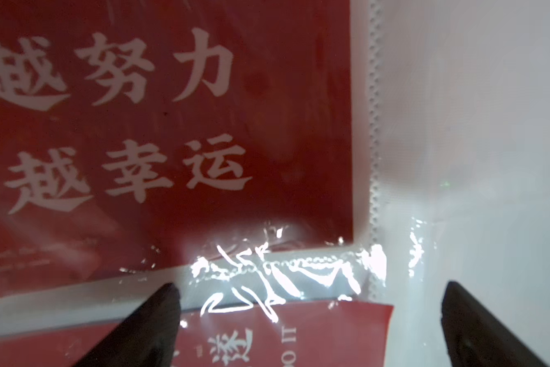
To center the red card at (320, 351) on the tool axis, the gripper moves 0 in to the right and 3 in down.
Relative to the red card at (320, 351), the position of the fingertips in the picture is higher.
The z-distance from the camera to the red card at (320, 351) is 6 in.
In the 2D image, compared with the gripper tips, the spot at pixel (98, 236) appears higher.
